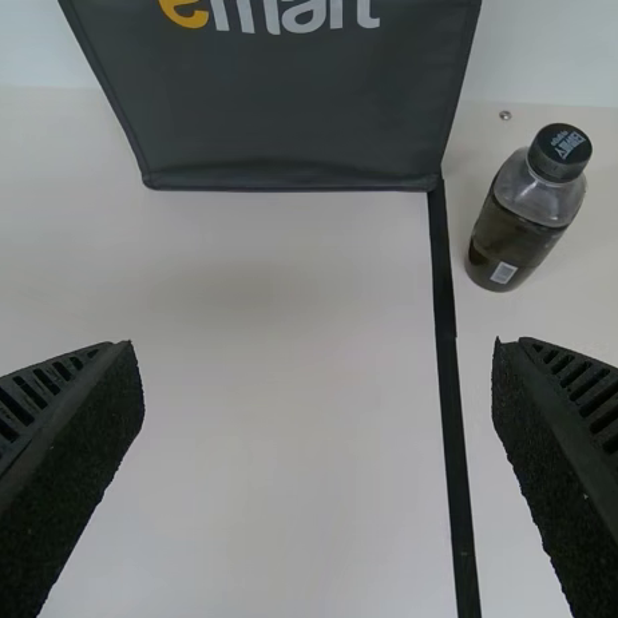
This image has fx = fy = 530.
**Which half, bottom or top, does the bottle seen at x=535, y=194 occupy after the frame is given a three-quarter turn anticlockwise?
(1) bottom (2) top**
(1)

**If this photo were printed on thin paper and viewed from the front, which side would the bottle seen at x=535, y=194 be on, right or left?
(1) left (2) right**
(2)

